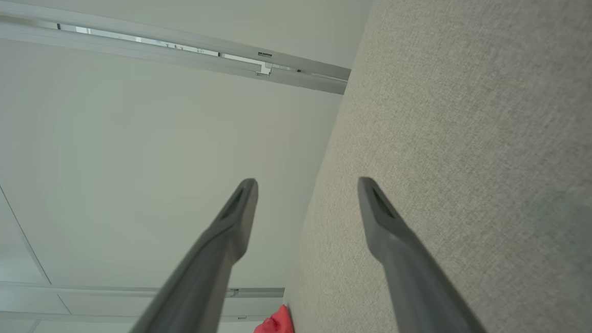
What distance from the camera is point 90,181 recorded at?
78.9 centimetres

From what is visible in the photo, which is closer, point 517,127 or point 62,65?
point 517,127

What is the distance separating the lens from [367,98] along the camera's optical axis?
0.981 ft

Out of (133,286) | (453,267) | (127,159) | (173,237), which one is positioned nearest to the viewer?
(453,267)

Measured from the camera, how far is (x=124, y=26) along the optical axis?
562 mm

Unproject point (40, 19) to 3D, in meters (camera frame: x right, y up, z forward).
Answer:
(-0.541, 0.312, 0.508)

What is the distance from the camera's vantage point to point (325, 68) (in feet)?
2.25

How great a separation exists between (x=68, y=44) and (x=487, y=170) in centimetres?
79.7

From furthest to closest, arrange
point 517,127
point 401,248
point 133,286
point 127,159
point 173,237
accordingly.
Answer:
point 133,286 → point 173,237 → point 127,159 → point 517,127 → point 401,248

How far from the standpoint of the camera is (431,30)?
20.2cm

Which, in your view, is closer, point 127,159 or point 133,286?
point 127,159

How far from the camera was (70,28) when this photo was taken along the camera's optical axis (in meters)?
0.54

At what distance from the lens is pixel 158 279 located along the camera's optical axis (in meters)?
1.07

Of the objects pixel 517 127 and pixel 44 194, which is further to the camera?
pixel 44 194

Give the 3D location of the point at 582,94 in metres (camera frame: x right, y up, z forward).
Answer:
(0.126, 0.032, 0.104)

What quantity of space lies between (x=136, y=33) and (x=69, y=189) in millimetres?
566

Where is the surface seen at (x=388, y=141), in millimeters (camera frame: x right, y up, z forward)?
(89, 24, 242)

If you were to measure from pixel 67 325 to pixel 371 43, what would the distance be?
164.4cm

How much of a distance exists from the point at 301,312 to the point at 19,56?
2.862ft

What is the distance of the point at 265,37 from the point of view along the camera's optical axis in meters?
0.63

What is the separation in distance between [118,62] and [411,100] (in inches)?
27.69

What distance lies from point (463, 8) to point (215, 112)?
64.8cm

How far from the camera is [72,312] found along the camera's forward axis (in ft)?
3.65
